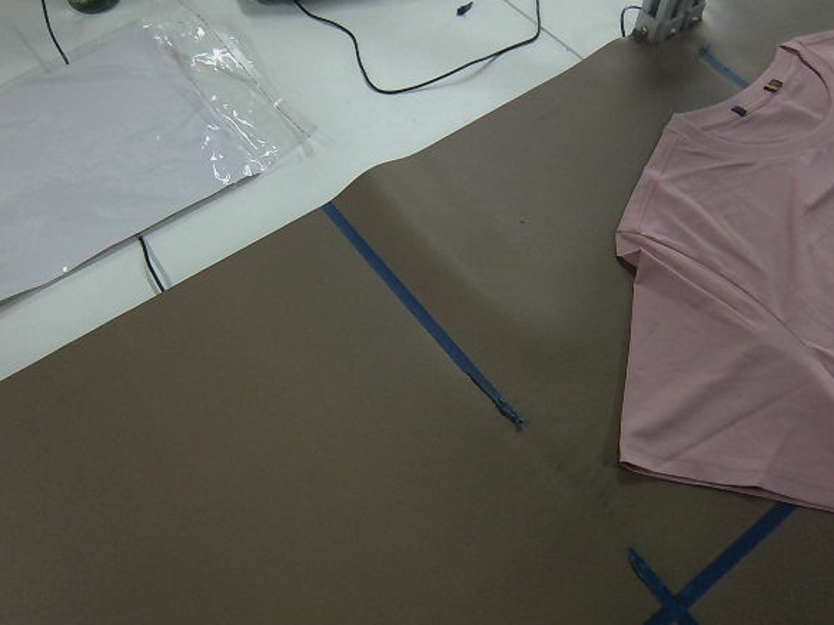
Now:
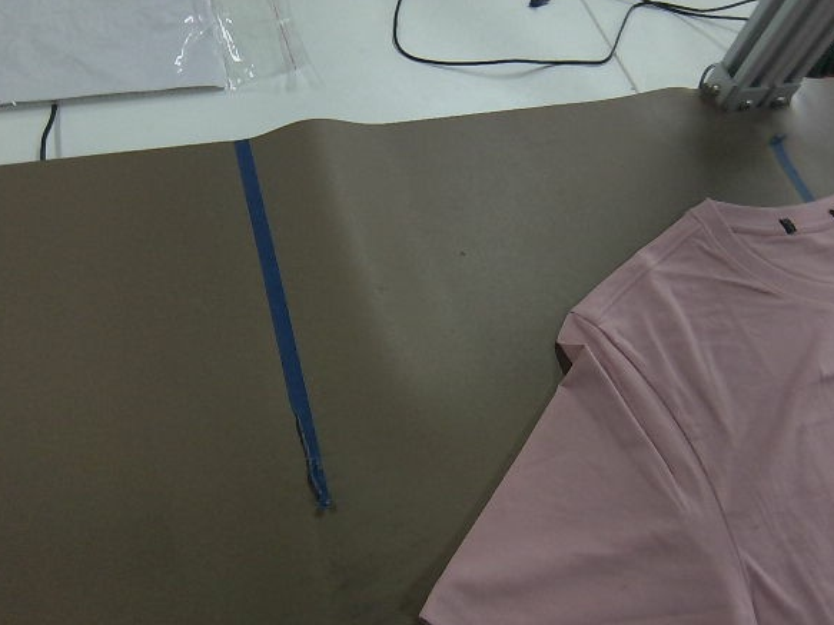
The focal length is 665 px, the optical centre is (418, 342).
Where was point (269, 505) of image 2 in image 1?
[484, 435]
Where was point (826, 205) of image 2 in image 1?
[759, 84]
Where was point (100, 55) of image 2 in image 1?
[155, 184]
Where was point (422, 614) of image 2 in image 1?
[622, 459]
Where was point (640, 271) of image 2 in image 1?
[651, 184]
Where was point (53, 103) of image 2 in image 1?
[138, 236]
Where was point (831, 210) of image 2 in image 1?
[765, 87]
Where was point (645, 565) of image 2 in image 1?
[747, 376]
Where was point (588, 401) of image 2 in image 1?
[659, 286]
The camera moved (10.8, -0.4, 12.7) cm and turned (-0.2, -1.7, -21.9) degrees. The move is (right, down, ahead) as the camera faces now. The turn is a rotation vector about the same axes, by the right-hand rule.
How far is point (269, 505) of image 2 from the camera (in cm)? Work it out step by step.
In image 1: (484, 435)
Lens distortion: small
Without the rotation = (484, 435) rotated by (0.2, 1.7, 21.9) degrees = (464, 455)
Parallax in x = 464 - 269 = 195 px
Pixels from centre = 464 - 418 = 46 px
Depth = (focal length * move right - pixels from centre * move ahead) / parallax = (665 * 10.8 - 46 * 12.7) / 195 = (7182 - 584.2) / 195 = 6597.8 / 195 = 33.8 cm
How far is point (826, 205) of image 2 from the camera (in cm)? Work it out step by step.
In image 1: (759, 84)
Lens distortion: small
Without the rotation = (759, 84) rotated by (0.2, 1.7, 21.9) degrees = (858, 229)
Parallax in x = 858 - 826 = 32 px
Pixels from centre = 858 - 418 = 440 px
Depth = (focal length * move right - pixels from centre * move ahead) / parallax = (665 * 10.8 - 440 * 12.7) / 32 = (7182 - 5588) / 32 = 1594 / 32 = 49.8 cm
